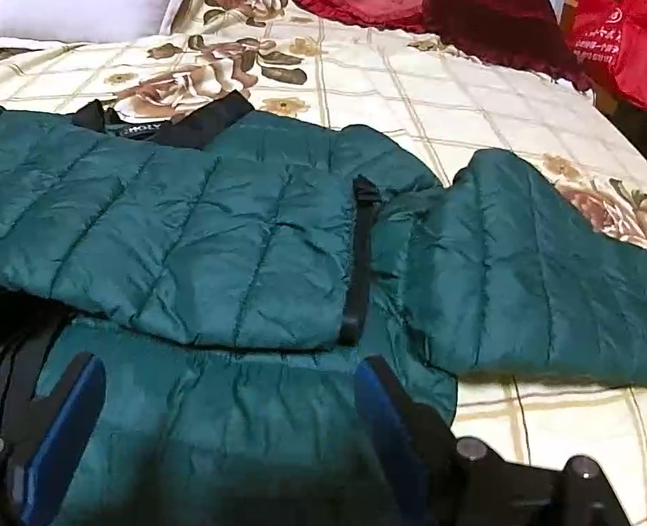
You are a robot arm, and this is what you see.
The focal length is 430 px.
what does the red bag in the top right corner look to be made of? It looks like thin plastic or a similar shiny bag material.
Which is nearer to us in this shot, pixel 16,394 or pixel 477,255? pixel 16,394
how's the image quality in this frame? a bit soft and grainy
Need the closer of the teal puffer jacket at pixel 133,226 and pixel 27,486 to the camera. pixel 27,486
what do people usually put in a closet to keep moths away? mothballs or cedar blocks
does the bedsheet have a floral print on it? Yes, it has flowers and leaves printed on it.
